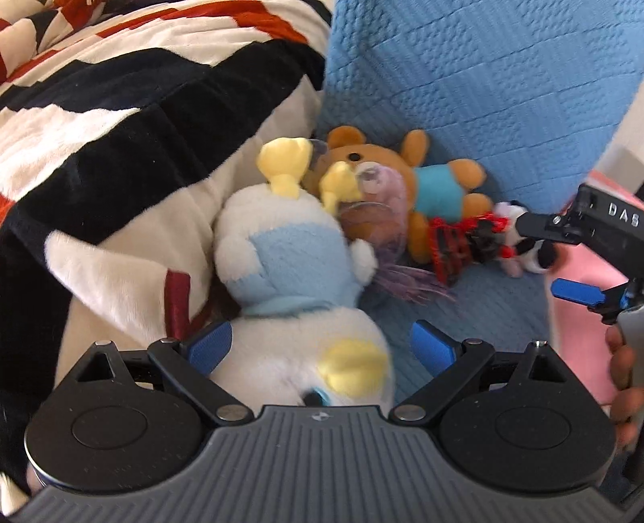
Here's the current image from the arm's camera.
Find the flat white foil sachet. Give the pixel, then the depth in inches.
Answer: I don't see the flat white foil sachet anywhere in the frame.
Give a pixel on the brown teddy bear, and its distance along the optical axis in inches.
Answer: (392, 158), 11.3 in
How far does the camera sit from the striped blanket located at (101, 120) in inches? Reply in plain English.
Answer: The z-distance from the camera to the striped blanket located at (101, 120) is 6.6 in.
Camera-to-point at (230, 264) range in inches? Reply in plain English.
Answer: From the viewpoint of this photo, the point at (230, 264) is 7.4 in away.
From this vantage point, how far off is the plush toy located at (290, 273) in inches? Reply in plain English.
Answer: The distance from the camera to the plush toy located at (290, 273) is 7.6 in.
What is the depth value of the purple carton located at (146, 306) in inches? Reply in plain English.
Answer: I can't see the purple carton here.
